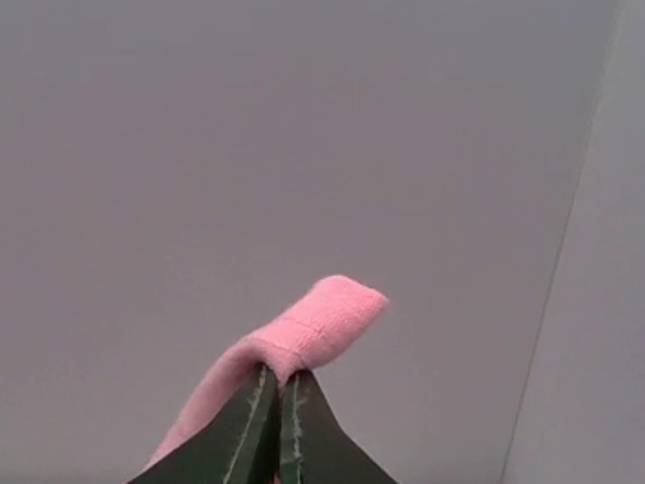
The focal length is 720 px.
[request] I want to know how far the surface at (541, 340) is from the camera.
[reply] The surface at (541, 340) sits about 776 millimetres away.
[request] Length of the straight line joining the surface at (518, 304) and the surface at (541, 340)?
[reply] Approximately 50 millimetres.
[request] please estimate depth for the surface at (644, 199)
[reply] It's about 573 millimetres away.
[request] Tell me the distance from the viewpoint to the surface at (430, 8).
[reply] It's 620 millimetres away.
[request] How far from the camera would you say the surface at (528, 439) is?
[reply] It's roughly 801 millimetres from the lens.
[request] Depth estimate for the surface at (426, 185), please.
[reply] It's 699 millimetres away.
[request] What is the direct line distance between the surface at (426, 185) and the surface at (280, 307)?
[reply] About 202 millimetres.
